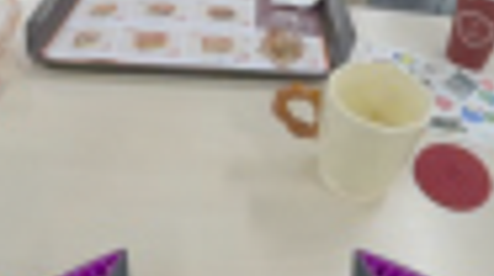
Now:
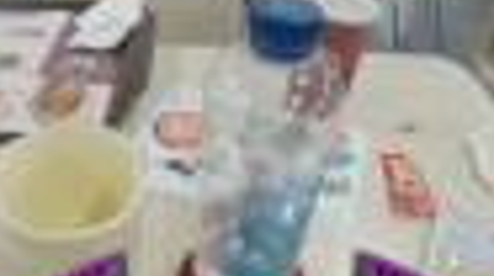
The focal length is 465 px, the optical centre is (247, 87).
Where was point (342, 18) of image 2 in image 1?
out of view
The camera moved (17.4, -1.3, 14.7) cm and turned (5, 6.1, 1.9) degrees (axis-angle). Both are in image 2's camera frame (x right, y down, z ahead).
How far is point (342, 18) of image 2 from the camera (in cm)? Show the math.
Match in image 1: out of view, so can't triangulate
Estimated depth ≈ 40.5 cm
